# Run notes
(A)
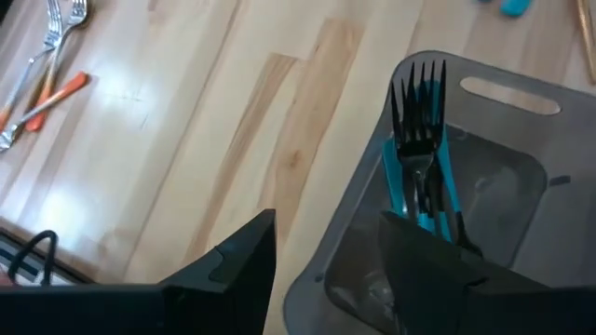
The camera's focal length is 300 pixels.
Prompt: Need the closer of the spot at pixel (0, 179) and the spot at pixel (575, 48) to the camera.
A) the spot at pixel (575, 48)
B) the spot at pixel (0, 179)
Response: A

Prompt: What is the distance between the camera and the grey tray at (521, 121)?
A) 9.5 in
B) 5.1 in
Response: A

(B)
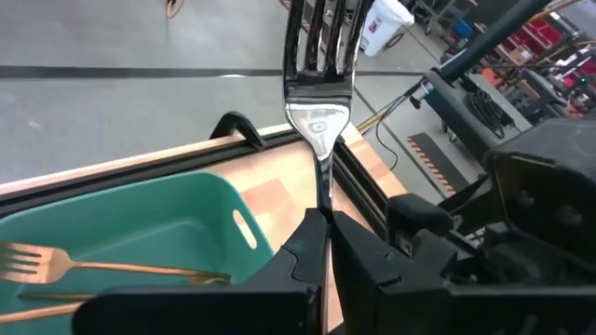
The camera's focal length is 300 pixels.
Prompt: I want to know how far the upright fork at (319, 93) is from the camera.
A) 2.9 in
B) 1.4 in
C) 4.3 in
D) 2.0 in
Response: C

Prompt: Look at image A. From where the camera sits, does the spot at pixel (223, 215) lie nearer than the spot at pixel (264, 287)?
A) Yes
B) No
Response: B

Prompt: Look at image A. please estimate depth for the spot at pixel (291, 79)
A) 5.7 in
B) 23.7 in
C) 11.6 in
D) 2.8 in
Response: C

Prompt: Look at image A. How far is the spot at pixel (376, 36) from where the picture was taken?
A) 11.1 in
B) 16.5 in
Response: A

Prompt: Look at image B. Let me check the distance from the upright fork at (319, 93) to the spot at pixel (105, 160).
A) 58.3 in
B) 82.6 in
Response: A

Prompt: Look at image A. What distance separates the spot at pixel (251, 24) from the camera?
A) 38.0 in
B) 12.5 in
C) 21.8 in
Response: B

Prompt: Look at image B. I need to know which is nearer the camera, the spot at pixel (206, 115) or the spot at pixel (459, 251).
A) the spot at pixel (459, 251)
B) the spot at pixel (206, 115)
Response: A

